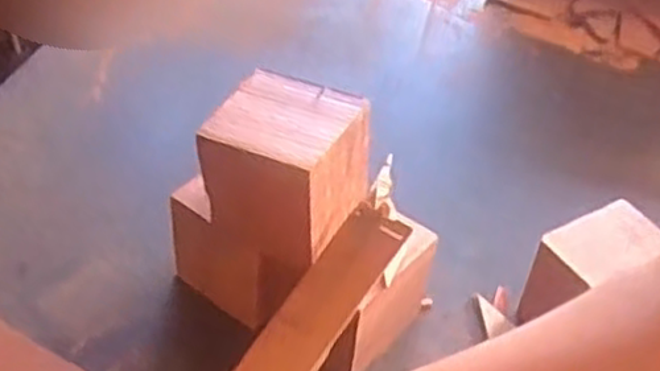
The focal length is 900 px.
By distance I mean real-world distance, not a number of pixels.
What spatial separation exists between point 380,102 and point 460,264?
0.456ft

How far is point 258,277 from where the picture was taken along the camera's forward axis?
39.9 centimetres

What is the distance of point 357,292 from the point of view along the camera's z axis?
37.0cm

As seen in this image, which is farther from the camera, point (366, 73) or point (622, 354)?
point (366, 73)

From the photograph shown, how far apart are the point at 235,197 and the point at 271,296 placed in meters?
0.049

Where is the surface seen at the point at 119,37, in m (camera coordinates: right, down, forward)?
(-0.138, -0.097, 0.595)

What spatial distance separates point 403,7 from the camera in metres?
0.654

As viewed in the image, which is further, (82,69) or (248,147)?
(82,69)

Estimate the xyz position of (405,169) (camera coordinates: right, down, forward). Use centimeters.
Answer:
(4.4, -0.9, 52.1)

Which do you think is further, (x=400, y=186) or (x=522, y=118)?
(x=522, y=118)

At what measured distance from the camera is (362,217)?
386 mm

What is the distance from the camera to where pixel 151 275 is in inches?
17.75

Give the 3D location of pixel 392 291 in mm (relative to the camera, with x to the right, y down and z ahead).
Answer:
(28, 47, 396)

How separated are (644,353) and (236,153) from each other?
194mm

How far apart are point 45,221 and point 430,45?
293 millimetres

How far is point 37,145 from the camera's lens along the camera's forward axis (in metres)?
0.517

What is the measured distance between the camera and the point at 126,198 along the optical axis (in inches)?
19.08

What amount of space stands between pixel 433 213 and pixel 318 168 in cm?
15.5

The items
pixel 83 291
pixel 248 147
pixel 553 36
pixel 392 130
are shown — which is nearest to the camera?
pixel 248 147

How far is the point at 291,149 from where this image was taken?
0.362 metres

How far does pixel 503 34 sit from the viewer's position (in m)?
0.639

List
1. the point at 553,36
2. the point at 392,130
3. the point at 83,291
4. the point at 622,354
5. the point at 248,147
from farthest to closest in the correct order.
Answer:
the point at 553,36, the point at 392,130, the point at 83,291, the point at 248,147, the point at 622,354
